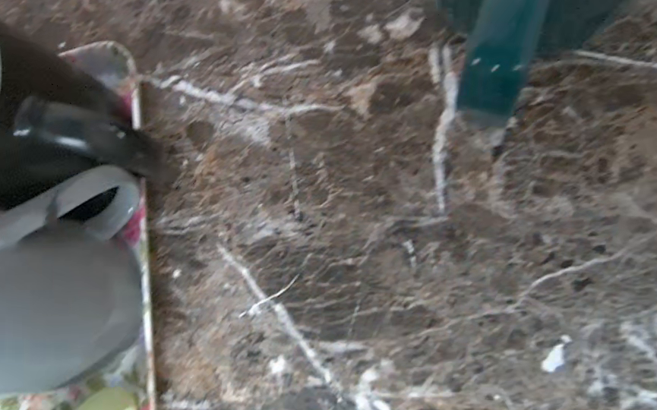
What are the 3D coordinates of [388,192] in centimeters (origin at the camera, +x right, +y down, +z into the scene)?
(2.4, -0.5, 24.2)

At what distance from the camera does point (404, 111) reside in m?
0.245

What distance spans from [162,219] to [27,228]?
83 mm

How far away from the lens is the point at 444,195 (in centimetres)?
23.7

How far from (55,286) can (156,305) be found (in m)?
0.067

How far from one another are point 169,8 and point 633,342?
25.8cm

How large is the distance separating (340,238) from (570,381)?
0.102 meters

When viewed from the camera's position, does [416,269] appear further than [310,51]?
No

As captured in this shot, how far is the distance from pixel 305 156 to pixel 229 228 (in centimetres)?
5.1

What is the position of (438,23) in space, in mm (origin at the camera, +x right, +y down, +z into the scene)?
(46, -77, 247)

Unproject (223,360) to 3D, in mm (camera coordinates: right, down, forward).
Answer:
(-53, 72, 246)

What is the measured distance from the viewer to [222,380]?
24.5 centimetres

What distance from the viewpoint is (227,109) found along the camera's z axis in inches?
10.30

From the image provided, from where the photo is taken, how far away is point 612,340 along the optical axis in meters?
0.220

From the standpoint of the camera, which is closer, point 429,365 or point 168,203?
point 429,365

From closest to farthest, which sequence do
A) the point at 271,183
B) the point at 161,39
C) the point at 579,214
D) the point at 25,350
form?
the point at 25,350 → the point at 579,214 → the point at 271,183 → the point at 161,39

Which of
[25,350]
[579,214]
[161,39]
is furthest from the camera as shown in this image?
[161,39]

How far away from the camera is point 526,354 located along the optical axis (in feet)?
0.735

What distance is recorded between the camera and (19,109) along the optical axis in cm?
18.1

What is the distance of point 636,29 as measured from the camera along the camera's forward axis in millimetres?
232

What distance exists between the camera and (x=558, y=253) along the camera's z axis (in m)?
0.227

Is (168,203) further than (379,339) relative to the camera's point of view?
Yes

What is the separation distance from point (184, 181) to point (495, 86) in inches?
6.54
